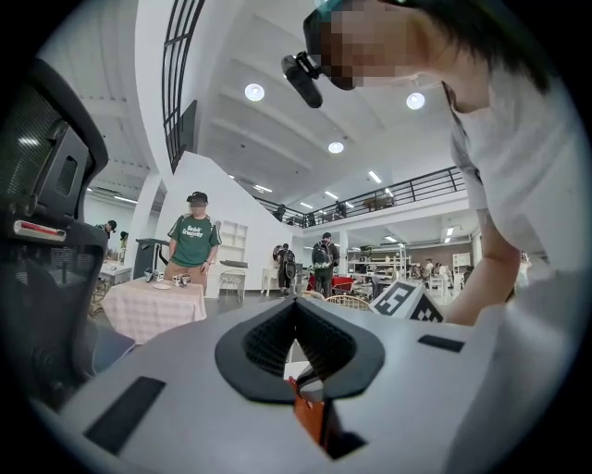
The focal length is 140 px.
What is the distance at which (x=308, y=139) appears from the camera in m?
4.716

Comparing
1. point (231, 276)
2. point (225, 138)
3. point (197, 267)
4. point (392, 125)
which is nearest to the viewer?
point (197, 267)

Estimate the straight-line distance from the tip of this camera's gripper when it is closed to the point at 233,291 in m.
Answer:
3.710

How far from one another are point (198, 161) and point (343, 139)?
16.592 ft

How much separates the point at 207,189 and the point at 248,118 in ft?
9.971

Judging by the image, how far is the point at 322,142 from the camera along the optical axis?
4.838 meters

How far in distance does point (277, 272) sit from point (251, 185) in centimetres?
529.9

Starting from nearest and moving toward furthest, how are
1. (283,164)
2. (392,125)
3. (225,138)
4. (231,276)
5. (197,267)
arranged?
(197,267) → (231,276) → (392,125) → (225,138) → (283,164)

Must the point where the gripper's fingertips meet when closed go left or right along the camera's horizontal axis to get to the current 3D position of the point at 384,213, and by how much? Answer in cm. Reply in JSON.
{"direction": "right", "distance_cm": 287.3}

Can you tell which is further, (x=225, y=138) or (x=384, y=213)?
(x=225, y=138)

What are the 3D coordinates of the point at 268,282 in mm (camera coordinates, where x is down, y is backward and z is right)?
(1384, -3837, -744)

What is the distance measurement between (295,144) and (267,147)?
45.07 inches

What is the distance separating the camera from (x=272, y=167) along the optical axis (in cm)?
615.2

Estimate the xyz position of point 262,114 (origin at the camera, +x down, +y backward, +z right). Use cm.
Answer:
(-411.1, -381.4, -110.5)

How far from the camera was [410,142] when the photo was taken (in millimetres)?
3709

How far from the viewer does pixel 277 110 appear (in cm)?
373.0

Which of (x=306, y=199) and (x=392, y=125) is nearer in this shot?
(x=392, y=125)

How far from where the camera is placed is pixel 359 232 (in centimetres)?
517.7

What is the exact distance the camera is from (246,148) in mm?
5136

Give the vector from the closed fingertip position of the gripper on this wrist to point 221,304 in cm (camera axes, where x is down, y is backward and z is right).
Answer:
(136.3, -236.4, -149.5)

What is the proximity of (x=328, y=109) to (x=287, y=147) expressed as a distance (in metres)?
2.195

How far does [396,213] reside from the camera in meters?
3.741

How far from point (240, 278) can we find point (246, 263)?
0.402m

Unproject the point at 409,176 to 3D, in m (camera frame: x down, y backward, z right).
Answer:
(-2.270, -4.278, 4.455)

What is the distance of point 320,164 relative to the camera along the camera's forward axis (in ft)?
19.166

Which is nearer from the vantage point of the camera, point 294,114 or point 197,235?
point 197,235

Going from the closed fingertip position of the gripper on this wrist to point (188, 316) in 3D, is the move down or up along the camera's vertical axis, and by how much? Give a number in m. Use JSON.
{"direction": "down", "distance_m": 0.472}
